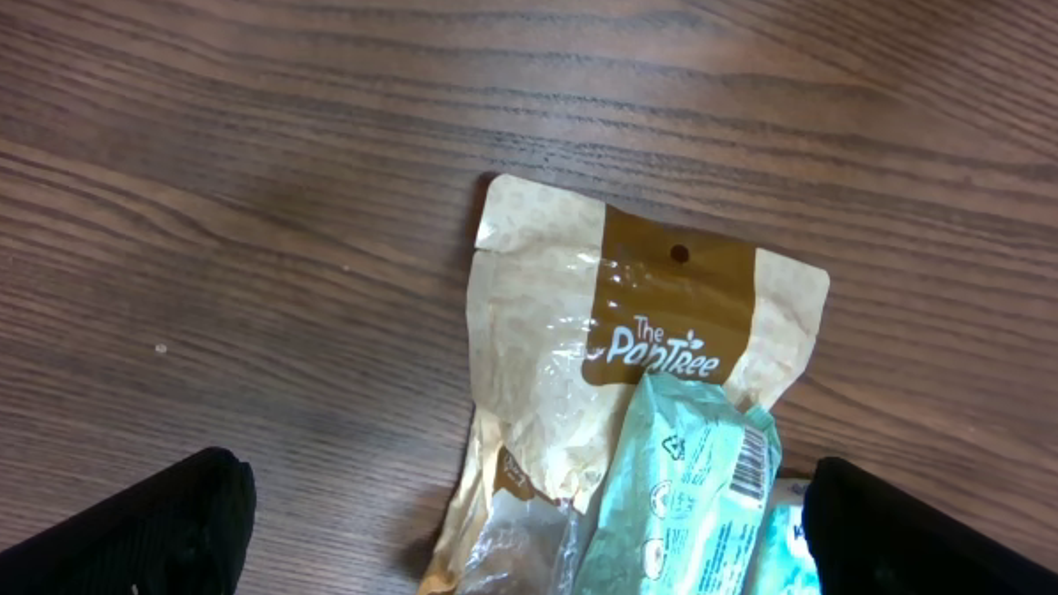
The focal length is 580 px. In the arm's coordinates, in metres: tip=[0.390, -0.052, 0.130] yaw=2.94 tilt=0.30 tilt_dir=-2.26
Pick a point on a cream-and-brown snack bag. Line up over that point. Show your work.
Cream-and-brown snack bag: at (614, 294)
Where the gripper would land: (476, 319)
Offset right in the image ≈ 0.047 m
Offset up in the image ≈ 0.008 m
Image right, in the arm's axes = (cos(yaw), sin(yaw)) = (cos(2.94), sin(2.94)) = (-0.980, 0.200)
Image up, in the arm's axes = (-sin(yaw), cos(yaw)) = (-0.200, -0.980)
Move = offset right × image right + offset up × image up = 0.047 × (-0.980, 0.200) + 0.008 × (-0.200, -0.980) = (-0.048, 0.002) m
Goal = tip + move = (0.390, -0.052) + (-0.048, 0.002) = (0.342, -0.050) m
Distance to move = √((-0.048)² + 0.002²) = 0.048 m
Lined up before the move (within 0.02 m)? 0.048 ≥ 0.02, so no
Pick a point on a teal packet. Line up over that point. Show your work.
Teal packet: at (696, 461)
Where the gripper would land: (476, 319)
Offset right in the image ≈ 0.075 m
Offset up in the image ≈ -0.049 m
Image right, in the arm's axes = (cos(yaw), sin(yaw)) = (cos(2.94), sin(2.94)) = (-0.980, 0.200)
Image up, in the arm's axes = (-sin(yaw), cos(yaw)) = (-0.200, -0.980)
Move = offset right × image right + offset up × image up = 0.075 × (-0.980, 0.200) + (-0.049) × (-0.200, -0.980) = (-0.064, 0.063) m
Goal = tip + move = (0.390, -0.052) + (-0.064, 0.063) = (0.326, 0.011) m
Distance to move = √((-0.064)² + 0.063²) = 0.090 m
Lined up before the move (within 0.02 m)? 0.090 ≥ 0.02, so no
